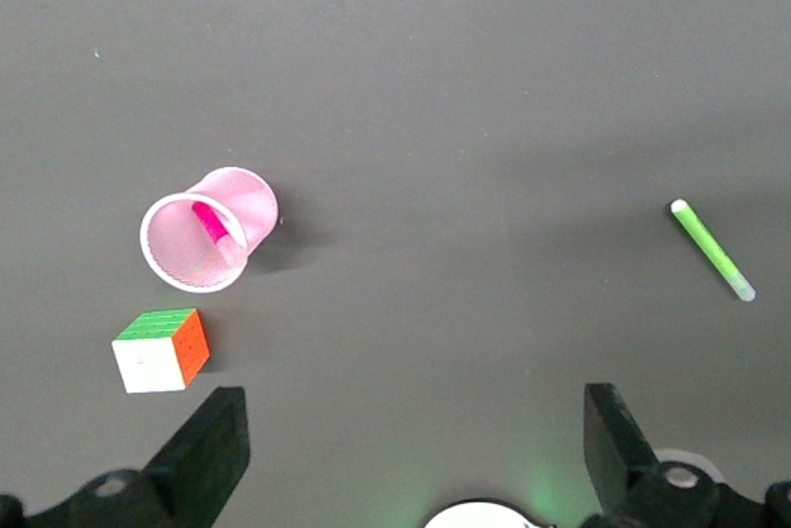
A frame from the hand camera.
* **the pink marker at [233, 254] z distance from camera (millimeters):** 488
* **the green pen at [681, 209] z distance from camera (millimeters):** 552
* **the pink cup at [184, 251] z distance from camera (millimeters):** 530
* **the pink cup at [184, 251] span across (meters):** 0.08
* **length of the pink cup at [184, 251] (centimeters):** 12
